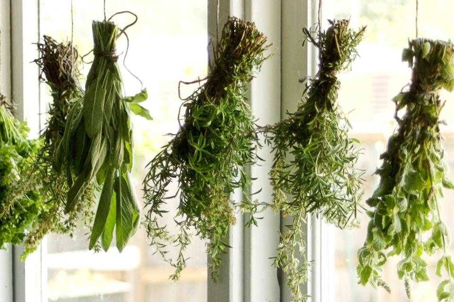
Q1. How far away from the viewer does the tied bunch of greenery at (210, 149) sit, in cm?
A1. The camera is 76.3 centimetres from the tied bunch of greenery at (210, 149).

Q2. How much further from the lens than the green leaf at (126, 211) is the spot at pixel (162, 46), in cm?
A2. by 24.4 centimetres

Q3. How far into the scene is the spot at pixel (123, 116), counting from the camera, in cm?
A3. That's 79.5 centimetres.

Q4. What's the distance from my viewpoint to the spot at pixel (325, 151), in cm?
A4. Close to 71.8 centimetres.

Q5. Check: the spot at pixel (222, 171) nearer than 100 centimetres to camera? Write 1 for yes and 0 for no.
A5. 1

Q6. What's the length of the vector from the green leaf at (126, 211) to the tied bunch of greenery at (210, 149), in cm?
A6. Roughly 10.4 centimetres in a straight line.

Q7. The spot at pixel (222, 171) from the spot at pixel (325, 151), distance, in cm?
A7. ~10.0 centimetres

